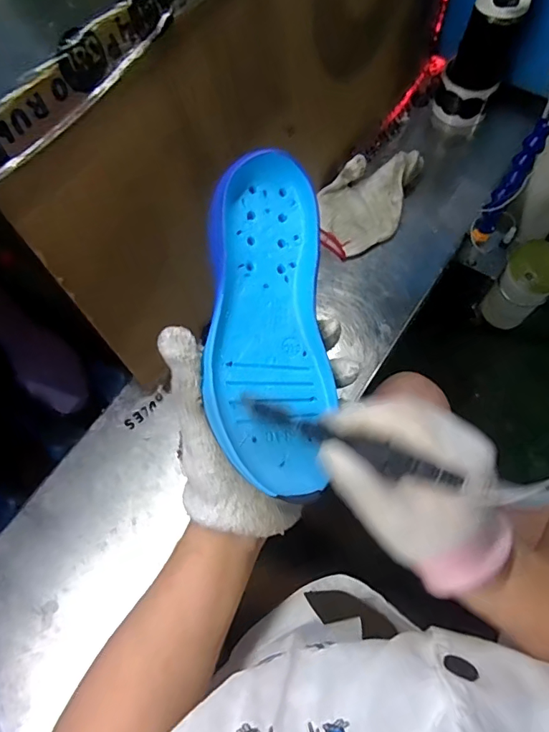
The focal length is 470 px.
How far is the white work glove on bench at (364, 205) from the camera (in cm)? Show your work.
Edge pixels: (417, 150), (324, 246)
Real size ≈ 17.7 cm
Size in the image = √((417 - 324)² + (246 - 150)²) = 134 px
Depth = focal length · real size / size in the image = 470 · 17.7 / 134 = 62.1 cm
